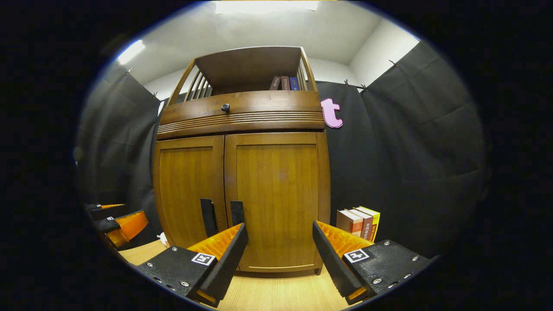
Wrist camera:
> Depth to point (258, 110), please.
15 inches
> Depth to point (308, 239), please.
13 inches
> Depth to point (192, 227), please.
13 inches
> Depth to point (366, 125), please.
37 inches
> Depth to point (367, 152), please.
36 inches
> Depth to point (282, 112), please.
15 inches
